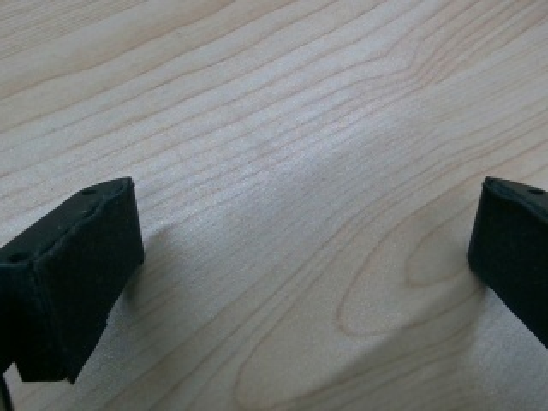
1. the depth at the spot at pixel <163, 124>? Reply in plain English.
The range from the camera to the spot at pixel <163, 124> is 0.116 meters.
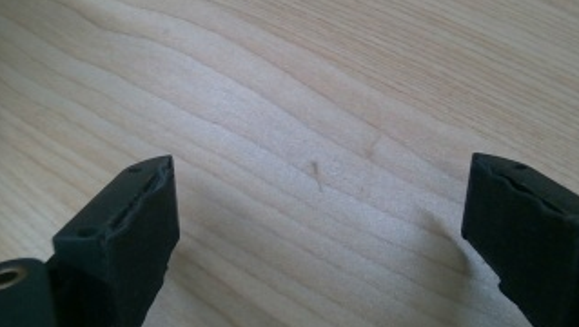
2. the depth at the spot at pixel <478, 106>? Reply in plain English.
The range from the camera to the spot at pixel <478, 106> is 0.128 meters.
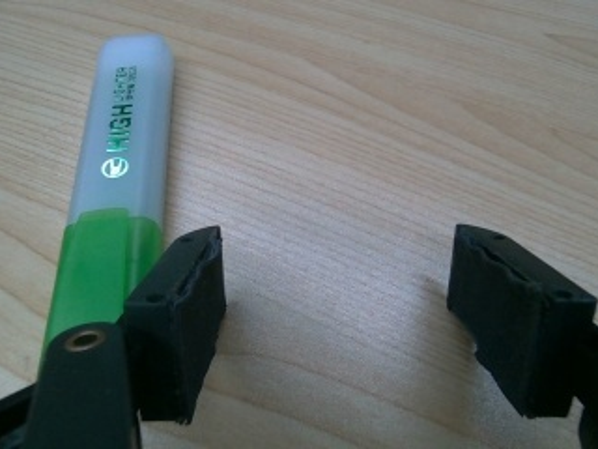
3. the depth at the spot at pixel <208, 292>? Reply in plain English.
The range from the camera to the spot at pixel <208, 292> is 0.078 meters.
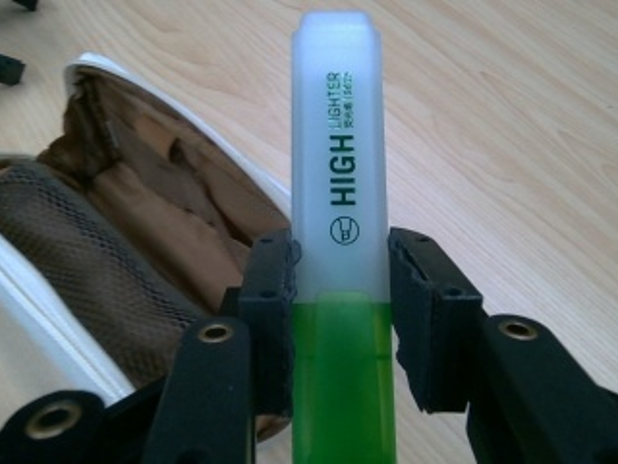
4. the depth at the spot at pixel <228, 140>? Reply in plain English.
The range from the camera to the spot at pixel <228, 140> is 0.313 meters.
